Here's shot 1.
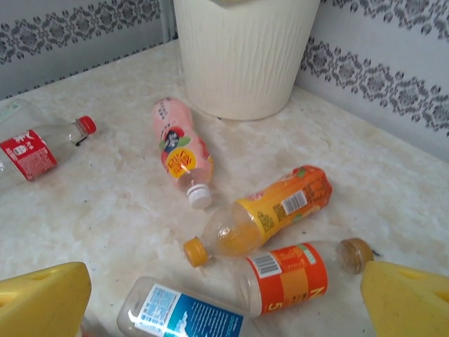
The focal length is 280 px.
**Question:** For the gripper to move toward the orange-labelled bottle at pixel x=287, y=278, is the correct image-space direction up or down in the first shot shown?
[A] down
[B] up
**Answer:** A

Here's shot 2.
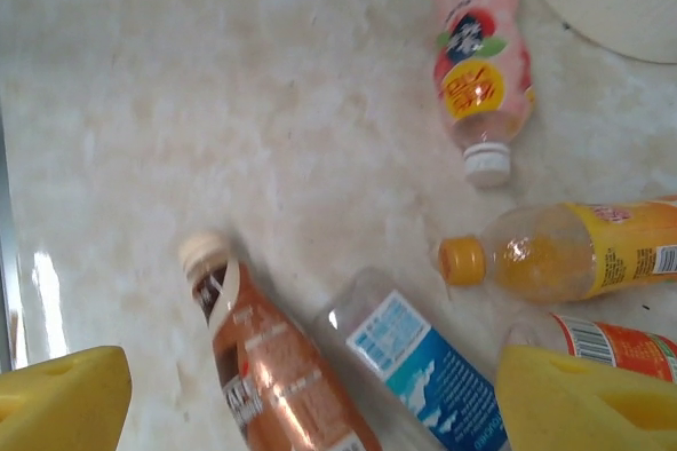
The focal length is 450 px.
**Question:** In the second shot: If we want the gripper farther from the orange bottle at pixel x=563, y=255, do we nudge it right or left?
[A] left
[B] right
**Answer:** A

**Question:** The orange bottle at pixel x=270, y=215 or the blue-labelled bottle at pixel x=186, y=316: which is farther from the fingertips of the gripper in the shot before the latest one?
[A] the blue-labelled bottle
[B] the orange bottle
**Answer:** B

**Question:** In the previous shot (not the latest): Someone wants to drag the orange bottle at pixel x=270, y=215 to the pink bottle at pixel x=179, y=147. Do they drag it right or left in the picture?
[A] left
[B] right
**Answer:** A

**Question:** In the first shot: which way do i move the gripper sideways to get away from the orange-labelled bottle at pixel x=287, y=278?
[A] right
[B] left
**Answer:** B

